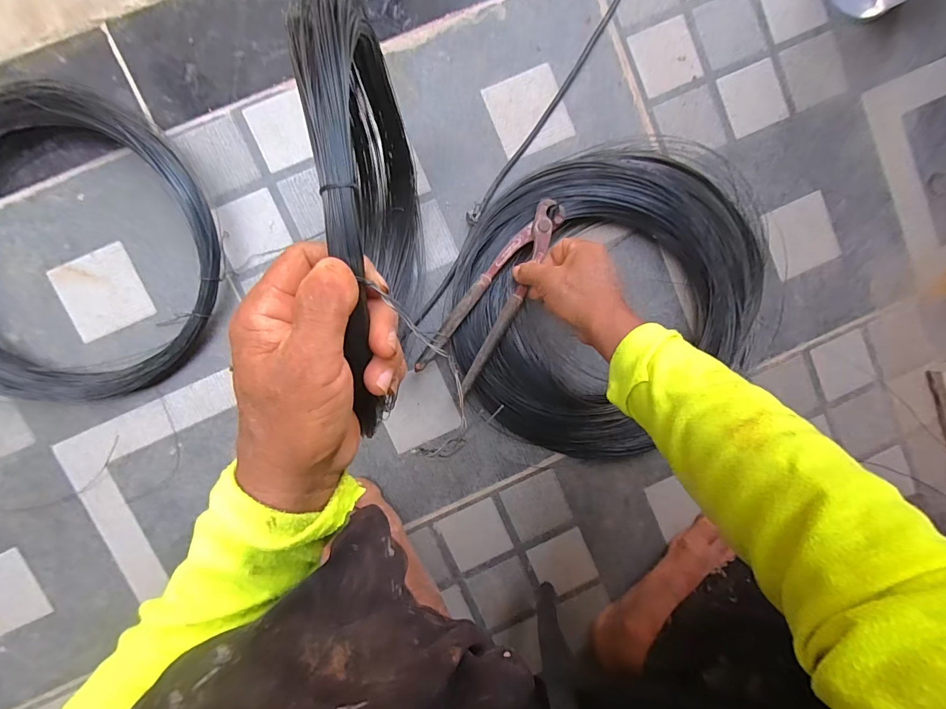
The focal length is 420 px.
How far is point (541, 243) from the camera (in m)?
0.428
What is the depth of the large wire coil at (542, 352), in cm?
47.4
